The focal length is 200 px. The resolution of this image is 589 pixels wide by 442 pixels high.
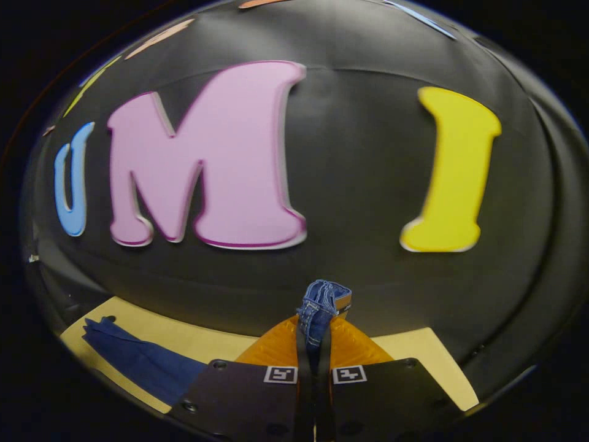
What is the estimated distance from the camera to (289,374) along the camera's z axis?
55 mm

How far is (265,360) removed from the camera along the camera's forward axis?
70 millimetres

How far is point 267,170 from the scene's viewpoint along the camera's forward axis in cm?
25.5

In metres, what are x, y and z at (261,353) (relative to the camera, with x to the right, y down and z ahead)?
(-0.018, 0.075, 0.077)

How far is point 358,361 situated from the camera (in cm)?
6.5

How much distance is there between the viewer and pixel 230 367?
0.057 meters

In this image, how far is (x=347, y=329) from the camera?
0.332 ft

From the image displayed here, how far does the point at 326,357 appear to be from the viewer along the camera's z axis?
73mm

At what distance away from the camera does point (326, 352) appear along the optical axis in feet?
0.257

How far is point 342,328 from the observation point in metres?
0.104

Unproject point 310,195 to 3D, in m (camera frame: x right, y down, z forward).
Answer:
(0.021, -0.039, 0.262)
